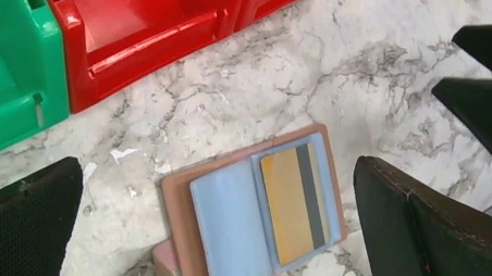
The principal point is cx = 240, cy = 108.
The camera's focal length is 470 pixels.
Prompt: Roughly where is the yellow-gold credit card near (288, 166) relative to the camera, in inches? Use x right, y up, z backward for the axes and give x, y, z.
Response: [1.5, -1.8, -14.6]

